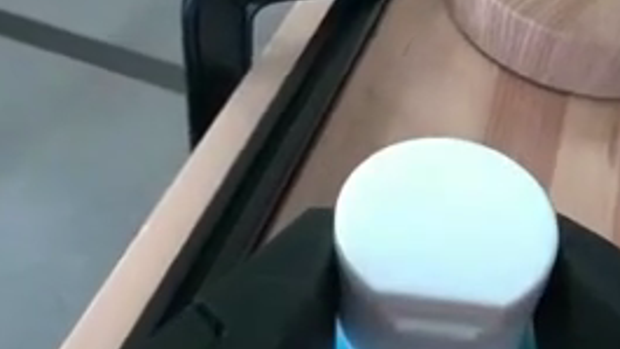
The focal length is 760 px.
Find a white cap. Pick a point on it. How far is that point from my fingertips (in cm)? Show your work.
Where the fingertips would meet: pixel (444, 261), depth ≈ 11.0 cm
White cap: pixel (445, 219), depth ≈ 9.4 cm
Ahead = object depth - fingertip depth = 9.4 - 11.0 = -1.6 cm
Right of the fingertips ≈ -0.1 cm
Down from the fingertips ≈ -0.8 cm
Straight-line distance = √(ahead² + right² + down²) = √((-1.6)² + (-0.1)² + (-0.8)²) = 1.8 cm
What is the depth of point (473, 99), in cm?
34.5
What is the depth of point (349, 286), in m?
0.092
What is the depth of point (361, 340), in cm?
9.5
